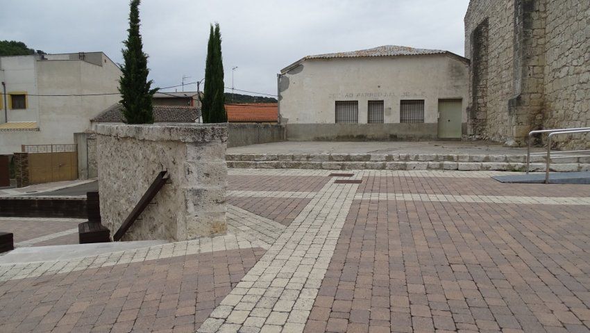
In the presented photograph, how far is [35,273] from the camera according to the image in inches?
169

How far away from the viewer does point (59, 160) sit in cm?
2462

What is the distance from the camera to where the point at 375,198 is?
7.16m

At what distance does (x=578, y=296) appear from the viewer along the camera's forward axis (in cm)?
315

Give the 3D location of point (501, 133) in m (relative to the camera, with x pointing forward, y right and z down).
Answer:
(16.50, 8.05, -1.30)

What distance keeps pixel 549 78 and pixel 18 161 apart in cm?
2628

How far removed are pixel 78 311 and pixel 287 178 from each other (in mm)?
7093

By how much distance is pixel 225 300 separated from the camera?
10.5ft

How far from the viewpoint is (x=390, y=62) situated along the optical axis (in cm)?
2195

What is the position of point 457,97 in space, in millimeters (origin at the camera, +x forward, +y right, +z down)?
(21453, 8219, -3485)

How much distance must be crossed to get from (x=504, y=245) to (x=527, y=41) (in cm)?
1165

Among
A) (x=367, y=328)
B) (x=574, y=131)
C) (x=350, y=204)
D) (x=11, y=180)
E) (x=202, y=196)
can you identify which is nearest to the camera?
(x=367, y=328)

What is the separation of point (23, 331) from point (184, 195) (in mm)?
2224

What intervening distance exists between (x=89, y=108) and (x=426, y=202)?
114 feet

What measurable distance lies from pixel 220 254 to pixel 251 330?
165 centimetres

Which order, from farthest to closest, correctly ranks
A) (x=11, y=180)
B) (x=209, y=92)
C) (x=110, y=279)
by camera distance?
(x=11, y=180)
(x=209, y=92)
(x=110, y=279)

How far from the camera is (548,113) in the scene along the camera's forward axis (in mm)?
13414

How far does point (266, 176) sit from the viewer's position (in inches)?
417

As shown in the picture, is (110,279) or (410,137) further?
(410,137)

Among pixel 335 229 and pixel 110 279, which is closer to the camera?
pixel 110 279

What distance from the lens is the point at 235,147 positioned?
17.2 metres

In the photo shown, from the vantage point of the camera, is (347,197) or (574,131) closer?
(347,197)

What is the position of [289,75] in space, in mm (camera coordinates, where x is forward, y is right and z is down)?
(23219, -324, -4991)
